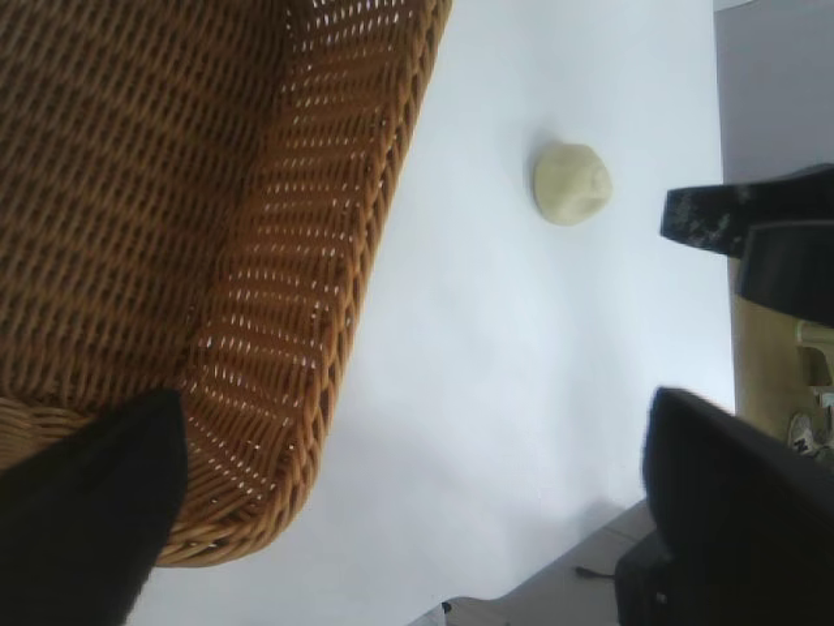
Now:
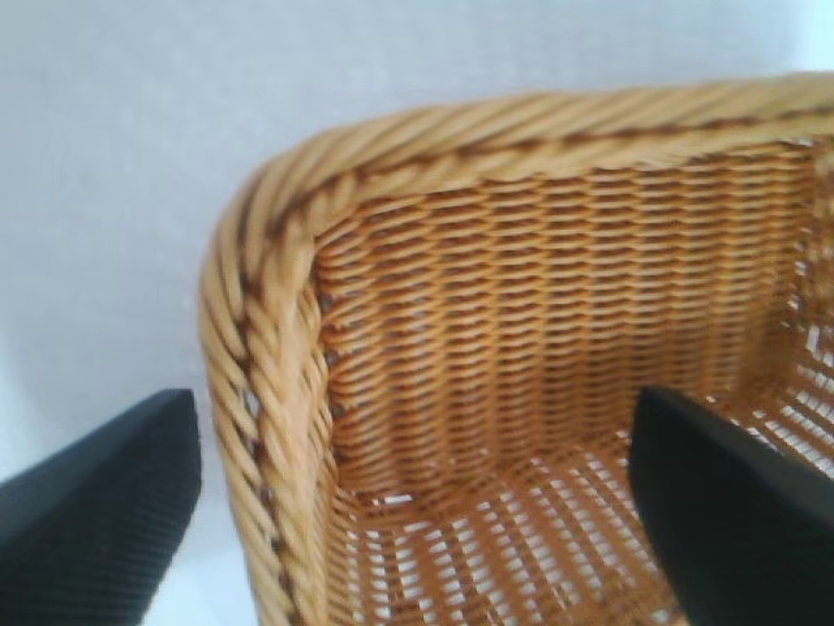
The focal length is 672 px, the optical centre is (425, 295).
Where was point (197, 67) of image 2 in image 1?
out of view
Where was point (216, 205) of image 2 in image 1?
out of view
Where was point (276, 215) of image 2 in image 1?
out of view
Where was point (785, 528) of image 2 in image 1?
on the gripper
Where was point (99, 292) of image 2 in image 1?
out of view
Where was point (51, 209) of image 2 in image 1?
out of view
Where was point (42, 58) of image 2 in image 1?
out of view
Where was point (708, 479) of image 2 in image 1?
on the gripper
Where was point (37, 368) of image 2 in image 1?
out of view
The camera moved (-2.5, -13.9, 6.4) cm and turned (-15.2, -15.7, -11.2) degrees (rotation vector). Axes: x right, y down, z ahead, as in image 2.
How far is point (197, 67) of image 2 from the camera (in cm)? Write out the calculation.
In image 1: out of view, so can't triangulate
Estimated depth ≈ 18.9 cm
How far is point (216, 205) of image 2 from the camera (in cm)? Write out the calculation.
In image 1: out of view, so can't triangulate
Estimated depth ≈ 20.5 cm
